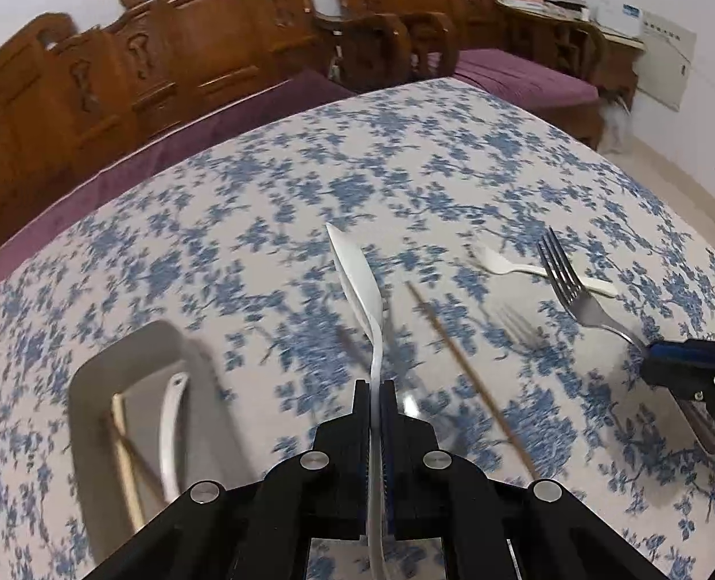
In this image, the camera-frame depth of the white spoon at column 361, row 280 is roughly 0.173 metres.
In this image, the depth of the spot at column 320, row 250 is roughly 0.334 metres.
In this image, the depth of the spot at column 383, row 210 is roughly 0.361 metres.
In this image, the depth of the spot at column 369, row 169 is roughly 0.415 metres.
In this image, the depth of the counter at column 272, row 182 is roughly 0.424 metres.
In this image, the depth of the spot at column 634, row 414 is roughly 0.192 metres.
